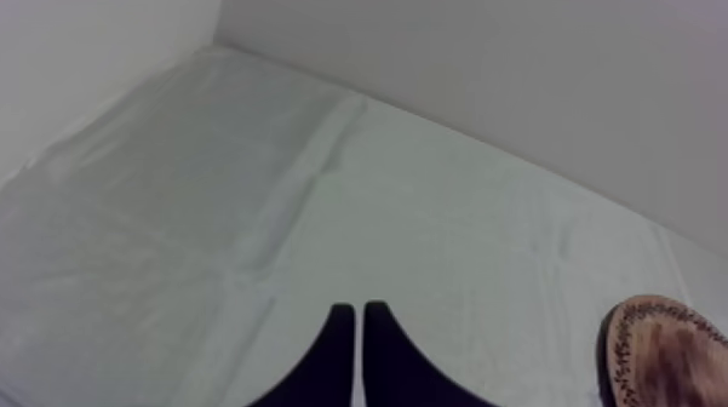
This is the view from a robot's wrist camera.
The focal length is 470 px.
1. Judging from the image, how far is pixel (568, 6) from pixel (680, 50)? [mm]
Approximately 192mm
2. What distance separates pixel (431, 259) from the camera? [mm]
Approximately 442mm
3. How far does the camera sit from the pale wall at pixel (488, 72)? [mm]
Approximately 621mm
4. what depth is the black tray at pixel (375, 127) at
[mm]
I don't see any black tray in this image.
